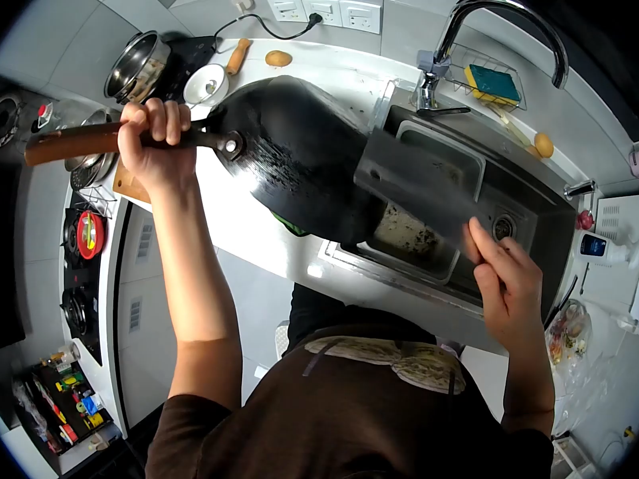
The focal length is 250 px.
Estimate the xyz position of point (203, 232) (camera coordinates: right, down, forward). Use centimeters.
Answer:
(-13.4, -0.8, 26.1)

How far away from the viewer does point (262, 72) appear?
1.709 feet

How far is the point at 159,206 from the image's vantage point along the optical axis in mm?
218

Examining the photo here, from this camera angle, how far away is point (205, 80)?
0.527m

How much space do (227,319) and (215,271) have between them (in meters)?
0.063

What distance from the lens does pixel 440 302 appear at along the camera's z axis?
1.656 feet

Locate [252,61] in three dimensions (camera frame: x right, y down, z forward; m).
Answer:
(-0.180, -0.481, 0.515)

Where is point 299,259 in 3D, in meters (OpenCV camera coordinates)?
(-0.044, 0.045, 0.534)

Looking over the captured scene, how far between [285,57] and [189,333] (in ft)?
2.066

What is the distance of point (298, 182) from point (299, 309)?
20.82 inches

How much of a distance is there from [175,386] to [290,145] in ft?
0.973

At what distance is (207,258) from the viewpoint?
0.262 metres

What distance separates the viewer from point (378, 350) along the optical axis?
0.221m

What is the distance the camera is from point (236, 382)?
26.2 centimetres

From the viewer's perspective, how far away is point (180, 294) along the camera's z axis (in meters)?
0.251

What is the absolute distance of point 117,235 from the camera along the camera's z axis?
2.237ft

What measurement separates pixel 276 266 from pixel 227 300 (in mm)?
250
